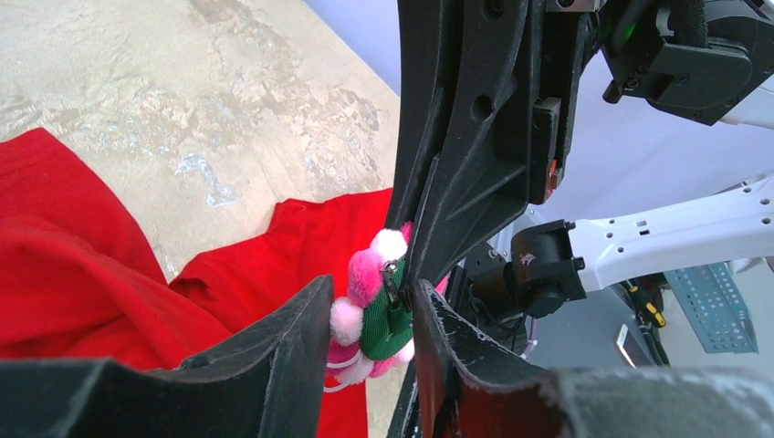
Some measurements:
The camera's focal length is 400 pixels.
Which side of the fingers is the green backing @ 381,329 on, and how far over? Reply in plain English.

0.003 metres to the right, approximately.

